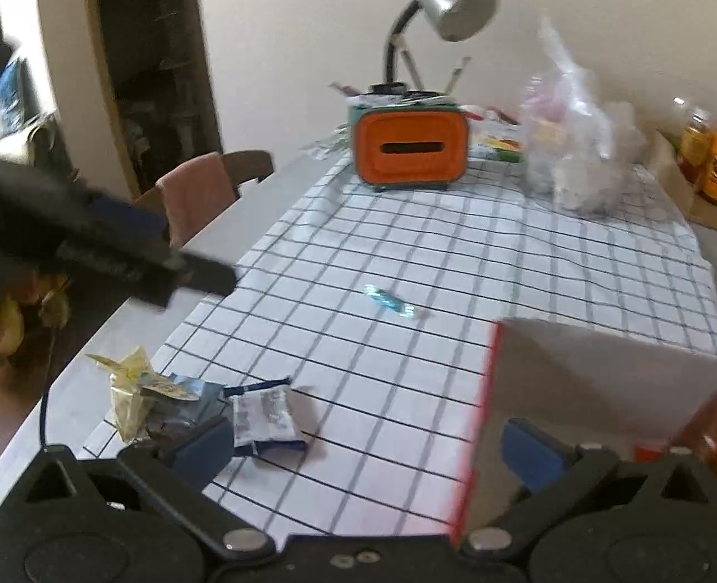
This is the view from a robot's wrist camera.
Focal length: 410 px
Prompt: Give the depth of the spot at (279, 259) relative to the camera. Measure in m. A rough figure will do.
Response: 0.54

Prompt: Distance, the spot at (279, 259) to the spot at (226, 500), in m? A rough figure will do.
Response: 0.33

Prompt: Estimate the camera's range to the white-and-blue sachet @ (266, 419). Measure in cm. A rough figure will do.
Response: 34

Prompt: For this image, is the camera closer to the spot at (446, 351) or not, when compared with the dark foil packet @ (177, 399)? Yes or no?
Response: no

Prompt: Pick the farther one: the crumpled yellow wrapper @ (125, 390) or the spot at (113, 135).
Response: spot at (113, 135)

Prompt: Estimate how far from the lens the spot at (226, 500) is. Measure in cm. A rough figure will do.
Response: 29

